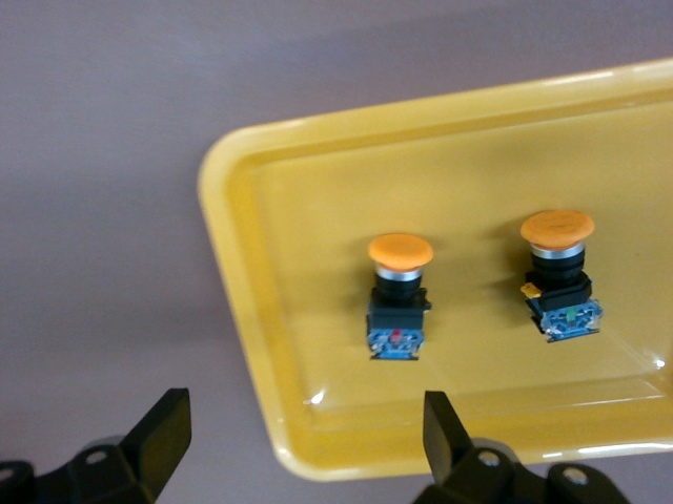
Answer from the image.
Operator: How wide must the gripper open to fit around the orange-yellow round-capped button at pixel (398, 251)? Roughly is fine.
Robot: 38 mm
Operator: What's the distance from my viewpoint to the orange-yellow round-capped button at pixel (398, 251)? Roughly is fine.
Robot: 245 mm
